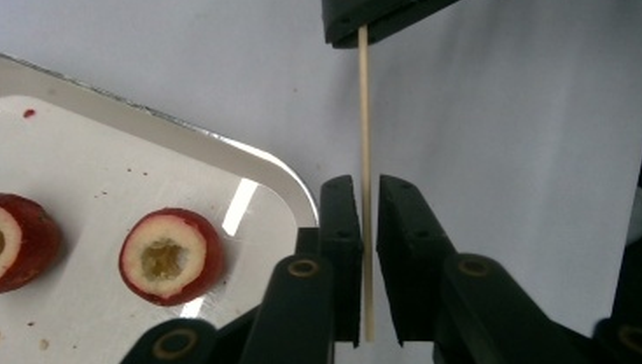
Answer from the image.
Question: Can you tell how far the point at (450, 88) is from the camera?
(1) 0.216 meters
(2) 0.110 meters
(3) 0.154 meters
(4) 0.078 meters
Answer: 3

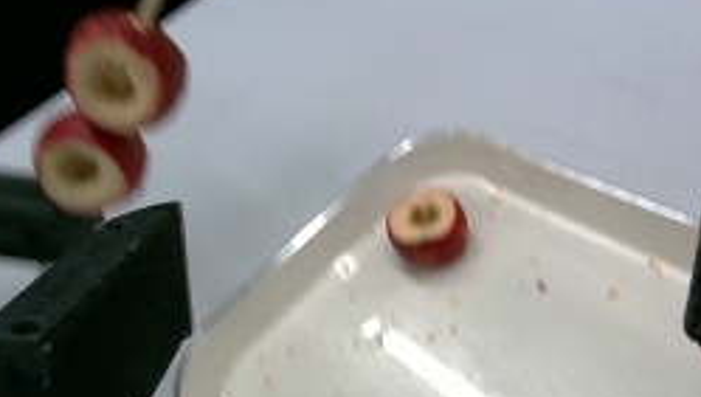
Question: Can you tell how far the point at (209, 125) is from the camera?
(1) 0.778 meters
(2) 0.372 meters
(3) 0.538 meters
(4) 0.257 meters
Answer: 2

